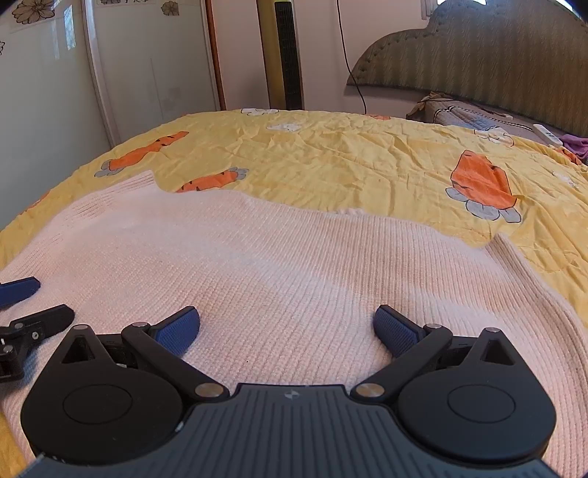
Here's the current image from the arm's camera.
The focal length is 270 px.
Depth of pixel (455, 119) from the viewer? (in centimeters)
I'd estimate 68.7 centimeters.

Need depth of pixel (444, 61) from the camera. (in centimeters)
Looks like 88.0 centimeters.

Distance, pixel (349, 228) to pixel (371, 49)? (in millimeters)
1226 millimeters

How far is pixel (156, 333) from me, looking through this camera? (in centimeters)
About 8.7 centimeters from the camera.

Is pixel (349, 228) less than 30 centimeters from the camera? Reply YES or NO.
YES

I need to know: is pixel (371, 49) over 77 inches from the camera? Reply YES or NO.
NO

